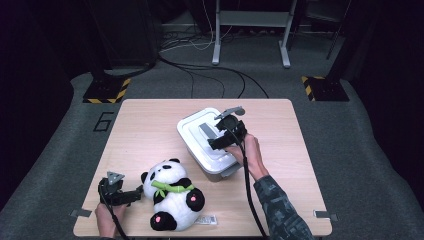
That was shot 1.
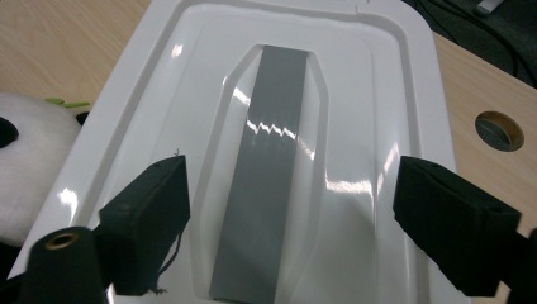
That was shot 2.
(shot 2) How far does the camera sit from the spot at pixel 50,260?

~5.4 cm

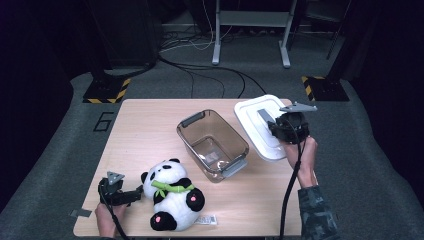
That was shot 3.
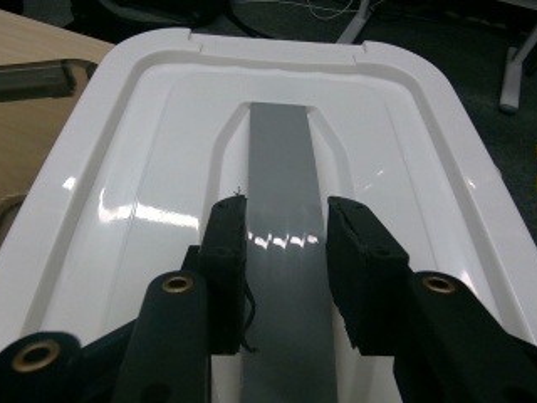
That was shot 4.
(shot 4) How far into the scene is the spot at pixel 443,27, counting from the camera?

~193.2 cm

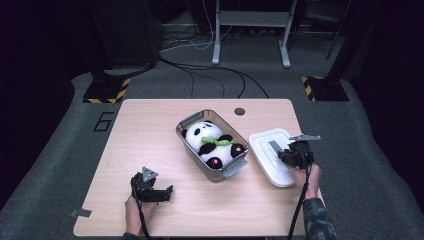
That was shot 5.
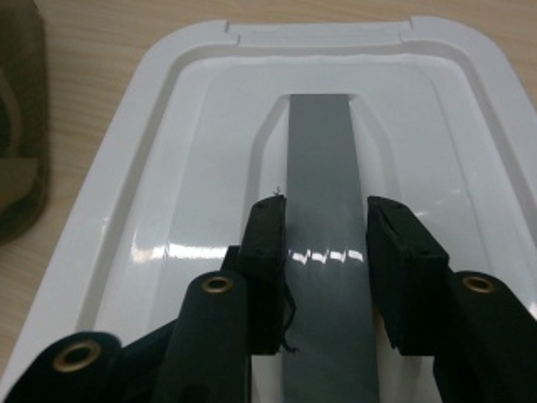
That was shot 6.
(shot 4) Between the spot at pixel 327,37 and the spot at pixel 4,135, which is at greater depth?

the spot at pixel 327,37

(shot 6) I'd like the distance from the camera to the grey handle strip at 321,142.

~15.7 cm

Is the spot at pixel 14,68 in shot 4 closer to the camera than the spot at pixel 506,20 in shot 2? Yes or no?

yes

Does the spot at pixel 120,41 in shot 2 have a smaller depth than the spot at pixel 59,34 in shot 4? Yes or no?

yes

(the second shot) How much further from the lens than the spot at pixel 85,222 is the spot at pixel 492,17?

~118.3 cm

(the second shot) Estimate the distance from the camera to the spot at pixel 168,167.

~8.4 cm

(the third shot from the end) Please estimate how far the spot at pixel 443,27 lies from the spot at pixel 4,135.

~216.5 cm

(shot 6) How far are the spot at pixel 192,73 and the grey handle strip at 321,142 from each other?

~10.6 cm

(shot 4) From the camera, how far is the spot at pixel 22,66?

~27.8 cm

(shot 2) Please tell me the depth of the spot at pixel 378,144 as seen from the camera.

~13.7 cm

